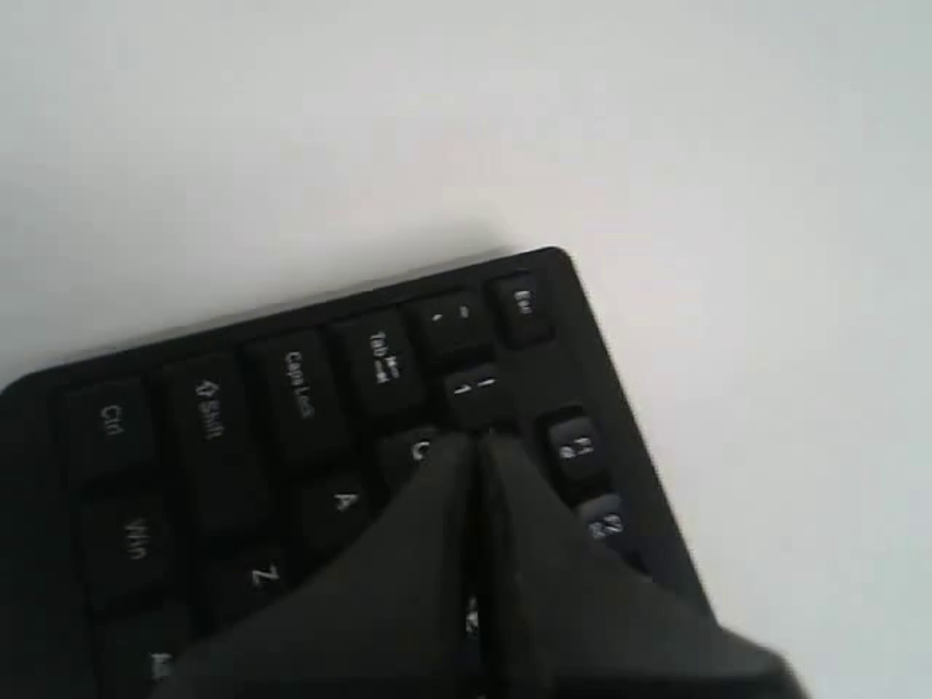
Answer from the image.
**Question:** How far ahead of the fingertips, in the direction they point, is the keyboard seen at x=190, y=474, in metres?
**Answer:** 0.027

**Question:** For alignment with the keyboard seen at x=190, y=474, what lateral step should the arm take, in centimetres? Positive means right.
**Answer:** -5.7

